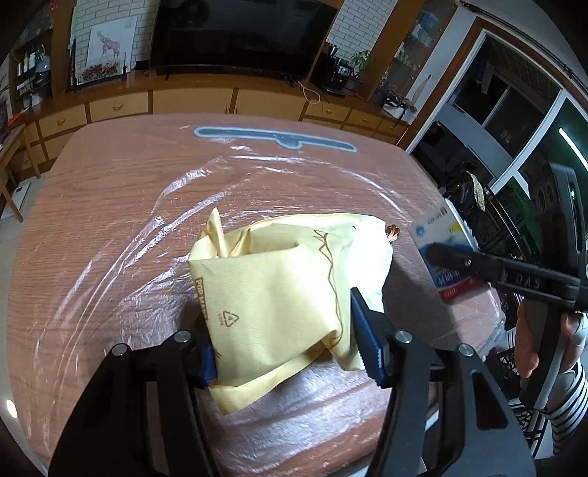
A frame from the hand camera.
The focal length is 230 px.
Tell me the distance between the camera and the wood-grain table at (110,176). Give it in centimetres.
18 centimetres
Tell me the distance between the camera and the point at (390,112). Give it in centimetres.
202 centimetres
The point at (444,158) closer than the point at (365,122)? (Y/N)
N
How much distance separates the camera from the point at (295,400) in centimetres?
13 centimetres
